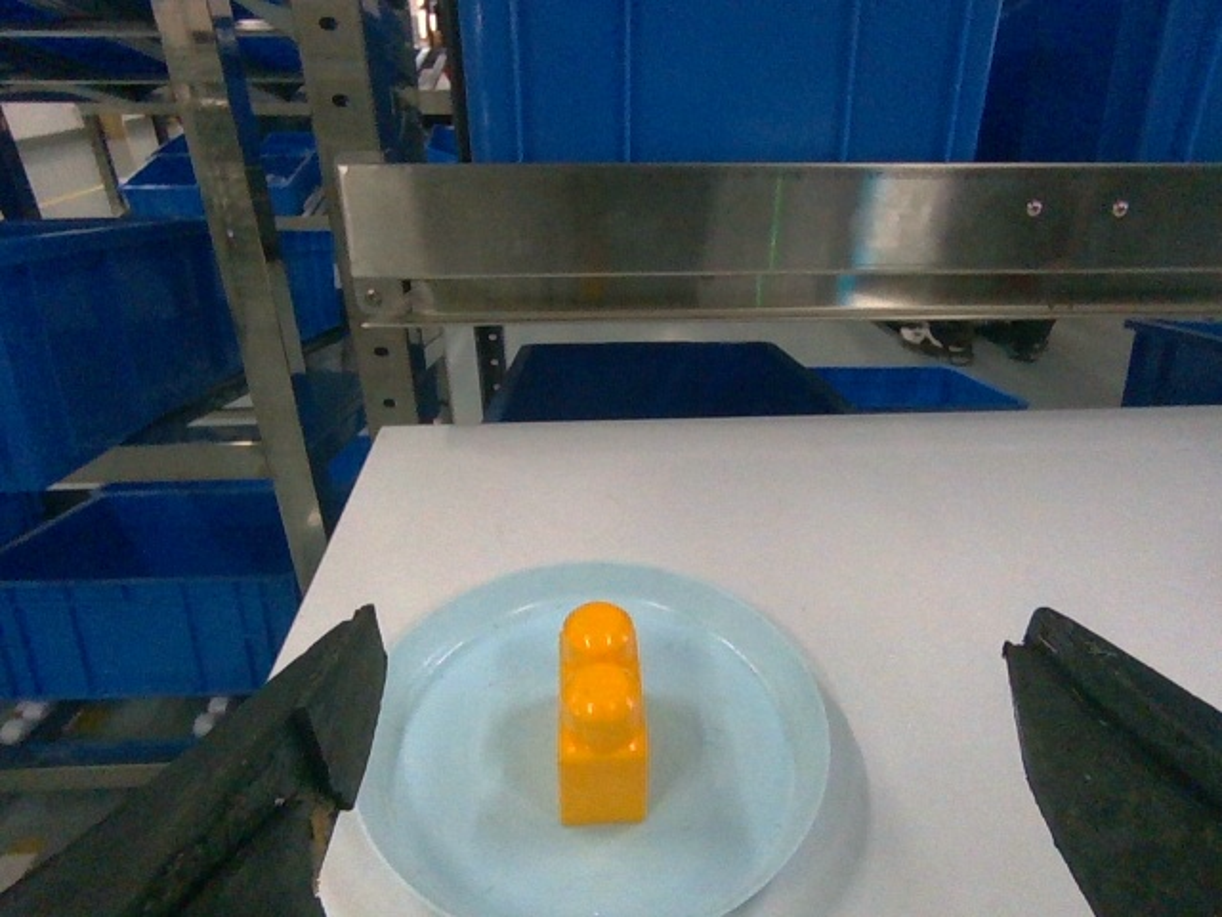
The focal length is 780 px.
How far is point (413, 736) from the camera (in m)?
0.304
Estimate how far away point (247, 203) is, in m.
0.569
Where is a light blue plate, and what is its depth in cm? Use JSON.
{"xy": [455, 803], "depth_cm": 27.8}
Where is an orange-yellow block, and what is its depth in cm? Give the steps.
Position in the image: (604, 736)
Endpoints: (603, 602), (603, 822)
Apparent size = 822 - 602 = 220 px
Actual size ~ 7.5 cm
Depth = focal length * actual size / apparent size = 780 * 7.5 / 220 = 26.6 cm
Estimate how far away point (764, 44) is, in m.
0.447
